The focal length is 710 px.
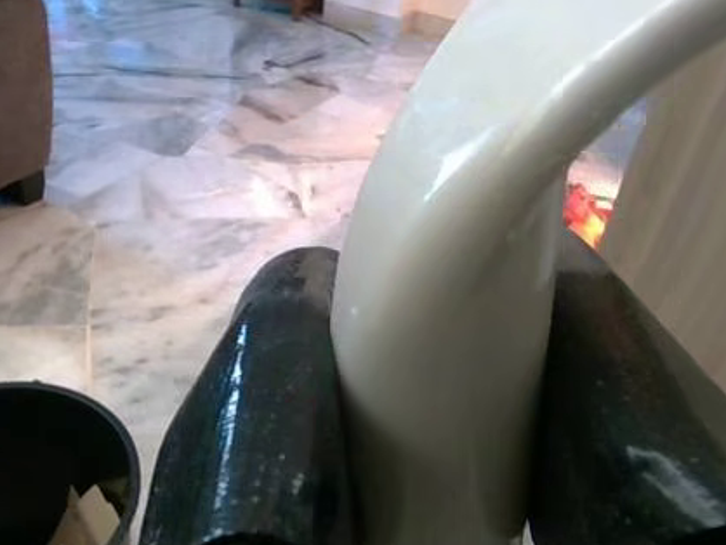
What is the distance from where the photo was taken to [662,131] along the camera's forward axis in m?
0.81

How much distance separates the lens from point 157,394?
42.42 inches

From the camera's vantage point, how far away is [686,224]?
84.8cm

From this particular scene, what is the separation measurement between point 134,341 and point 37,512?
0.41 meters

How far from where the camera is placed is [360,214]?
67 millimetres

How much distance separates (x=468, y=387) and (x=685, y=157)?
2.773 feet

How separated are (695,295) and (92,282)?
3.272ft

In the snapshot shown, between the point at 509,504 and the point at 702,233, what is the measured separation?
864 millimetres

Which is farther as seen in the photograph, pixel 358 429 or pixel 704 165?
pixel 704 165

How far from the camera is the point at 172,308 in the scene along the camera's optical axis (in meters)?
1.25

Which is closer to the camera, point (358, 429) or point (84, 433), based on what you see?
point (358, 429)

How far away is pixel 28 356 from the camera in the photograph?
3.649 ft

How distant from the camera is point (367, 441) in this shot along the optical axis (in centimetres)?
6.7

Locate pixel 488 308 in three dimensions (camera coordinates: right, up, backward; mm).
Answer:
(10, -3, -59)

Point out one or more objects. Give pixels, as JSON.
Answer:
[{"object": "dustpan", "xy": [480, 224]}]

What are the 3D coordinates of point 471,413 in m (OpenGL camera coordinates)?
(0.010, -0.013, -0.064)

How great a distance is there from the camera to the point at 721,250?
845mm
